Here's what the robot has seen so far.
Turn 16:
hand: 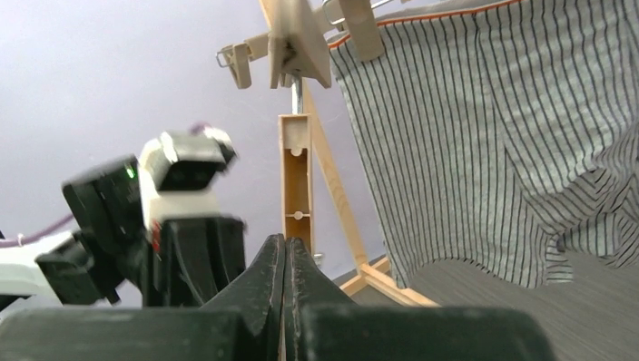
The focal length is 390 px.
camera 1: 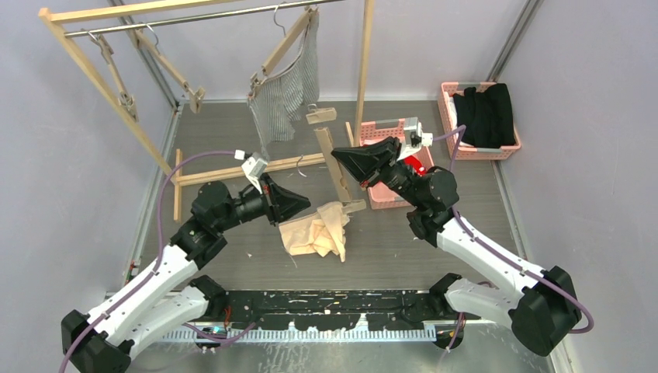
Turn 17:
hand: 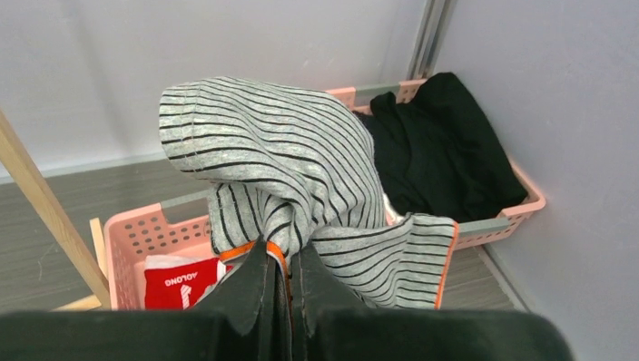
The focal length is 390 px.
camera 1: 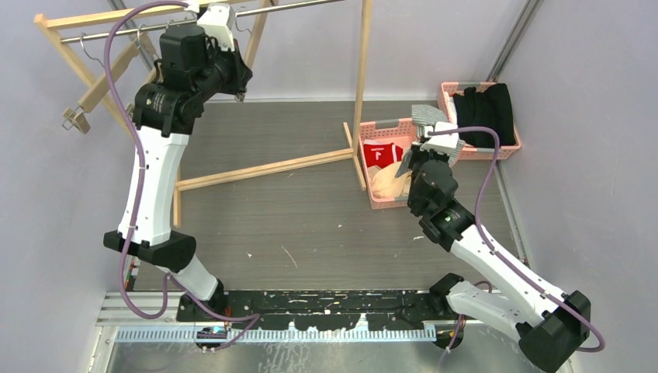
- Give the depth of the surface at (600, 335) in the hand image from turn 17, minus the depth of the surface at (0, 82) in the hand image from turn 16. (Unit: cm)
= -15.4
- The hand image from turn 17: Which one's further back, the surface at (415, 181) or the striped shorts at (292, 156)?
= surface at (415, 181)
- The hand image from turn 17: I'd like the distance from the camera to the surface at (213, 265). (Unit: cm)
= 43.3
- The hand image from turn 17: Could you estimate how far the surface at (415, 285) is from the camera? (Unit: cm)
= 17.0
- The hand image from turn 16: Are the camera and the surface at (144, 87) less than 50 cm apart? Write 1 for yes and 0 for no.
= 0
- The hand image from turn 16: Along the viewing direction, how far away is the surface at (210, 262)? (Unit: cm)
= 27.0
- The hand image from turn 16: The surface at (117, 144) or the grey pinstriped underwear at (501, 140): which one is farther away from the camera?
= surface at (117, 144)
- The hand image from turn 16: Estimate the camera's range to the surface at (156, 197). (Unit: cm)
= 26.6
